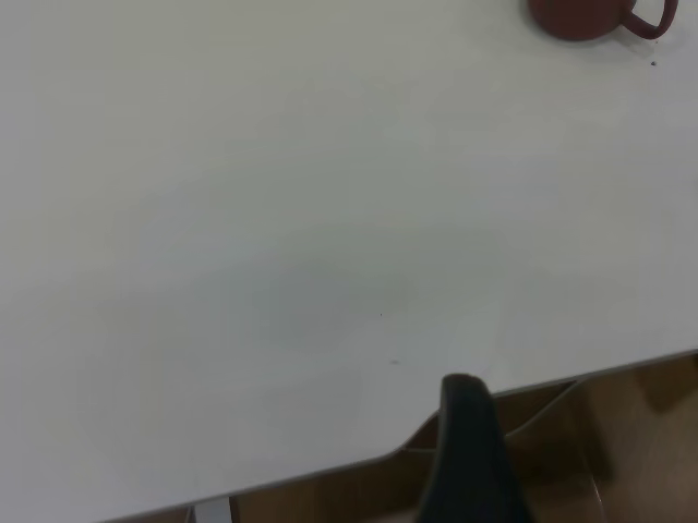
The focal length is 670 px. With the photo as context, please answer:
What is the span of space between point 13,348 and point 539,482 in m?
1.147

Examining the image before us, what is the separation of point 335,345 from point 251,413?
7.5 cm

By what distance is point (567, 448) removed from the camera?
140.3cm

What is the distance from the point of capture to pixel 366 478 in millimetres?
1311

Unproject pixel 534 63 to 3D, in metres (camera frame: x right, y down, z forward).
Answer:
(0.153, -0.177, 0.577)

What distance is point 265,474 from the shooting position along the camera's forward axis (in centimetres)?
44.6

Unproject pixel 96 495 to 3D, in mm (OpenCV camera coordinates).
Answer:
(-171, 149, 444)

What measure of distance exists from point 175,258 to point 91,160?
119 millimetres

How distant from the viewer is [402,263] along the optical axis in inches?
19.85

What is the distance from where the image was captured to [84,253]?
516mm

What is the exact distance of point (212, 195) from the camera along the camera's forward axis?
53.3 centimetres

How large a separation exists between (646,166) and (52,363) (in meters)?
0.472

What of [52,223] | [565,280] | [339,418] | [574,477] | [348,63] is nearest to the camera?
[339,418]

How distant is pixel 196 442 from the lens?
45.6 centimetres

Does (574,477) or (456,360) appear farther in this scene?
(574,477)

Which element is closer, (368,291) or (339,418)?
(339,418)

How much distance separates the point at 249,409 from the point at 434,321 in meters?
0.145

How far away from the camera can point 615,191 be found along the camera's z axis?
52.3 cm

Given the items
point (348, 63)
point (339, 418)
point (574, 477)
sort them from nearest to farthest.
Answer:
point (339, 418) < point (348, 63) < point (574, 477)

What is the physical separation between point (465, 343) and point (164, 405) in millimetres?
215

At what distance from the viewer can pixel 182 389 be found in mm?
471

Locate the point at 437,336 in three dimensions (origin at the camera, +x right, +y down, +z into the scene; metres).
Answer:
(0.058, 0.048, 0.479)

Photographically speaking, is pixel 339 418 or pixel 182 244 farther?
pixel 182 244
